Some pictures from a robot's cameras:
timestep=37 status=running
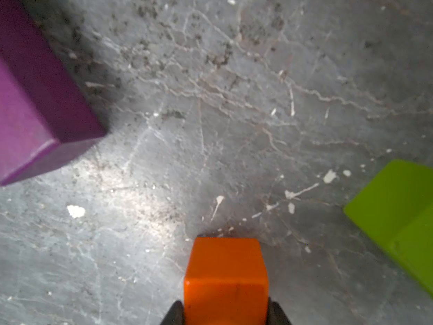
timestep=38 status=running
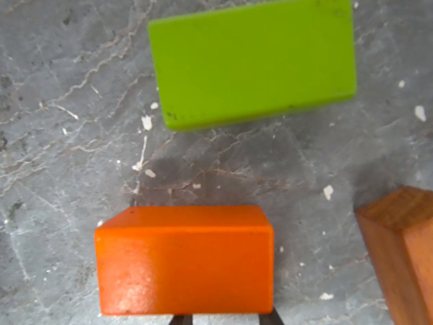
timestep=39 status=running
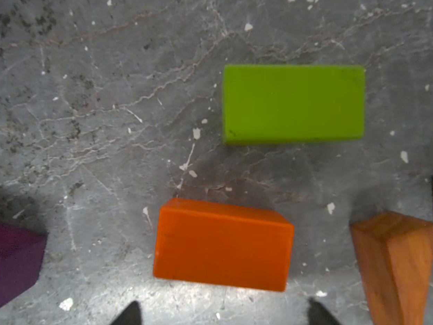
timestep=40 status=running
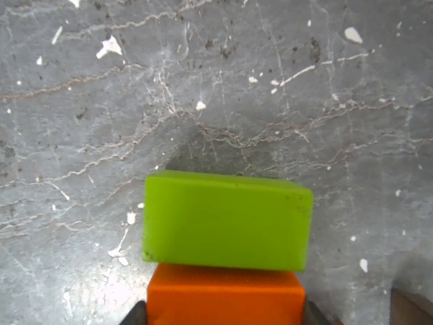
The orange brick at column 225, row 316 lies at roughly 82 millimetres from the camera.
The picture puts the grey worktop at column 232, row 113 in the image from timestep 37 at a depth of 95 millimetres.
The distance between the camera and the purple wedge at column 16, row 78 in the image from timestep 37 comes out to 72 millimetres.
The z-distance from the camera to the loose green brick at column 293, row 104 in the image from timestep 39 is 99 millimetres.
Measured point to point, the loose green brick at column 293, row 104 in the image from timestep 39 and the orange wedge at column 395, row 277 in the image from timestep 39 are 88 millimetres apart.
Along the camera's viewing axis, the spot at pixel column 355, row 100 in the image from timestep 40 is 110 millimetres out.
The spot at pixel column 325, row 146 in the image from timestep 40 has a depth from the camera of 111 millimetres.
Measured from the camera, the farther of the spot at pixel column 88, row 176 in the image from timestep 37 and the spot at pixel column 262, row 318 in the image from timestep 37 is the spot at pixel column 88, row 176 in the image from timestep 37.
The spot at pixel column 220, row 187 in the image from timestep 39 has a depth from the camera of 127 millimetres.
